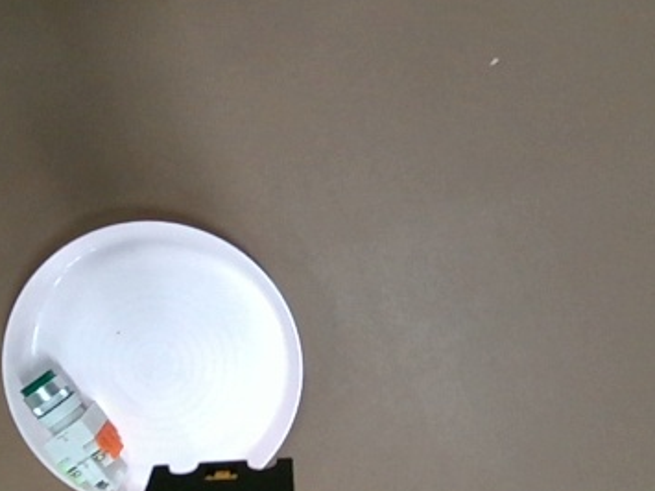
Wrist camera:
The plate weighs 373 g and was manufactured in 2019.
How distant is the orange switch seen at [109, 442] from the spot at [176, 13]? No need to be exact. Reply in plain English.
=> 26 cm or so.
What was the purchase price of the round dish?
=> The photo does not show its price.
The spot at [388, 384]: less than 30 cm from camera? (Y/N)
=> N.
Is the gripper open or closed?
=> The state of the gripper cannot be determined from this view.
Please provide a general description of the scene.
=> A round white plate rests on a plain brownish surface in the lower left of the view. A small device with white, silver, green and orange parts lies near the plate's left edge, and a black piece with an orange marking is visible at the bottom of the image. The remainder of the surface is almost empty, apart from a tiny pale speck toward the upper right.
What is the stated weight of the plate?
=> 373 g
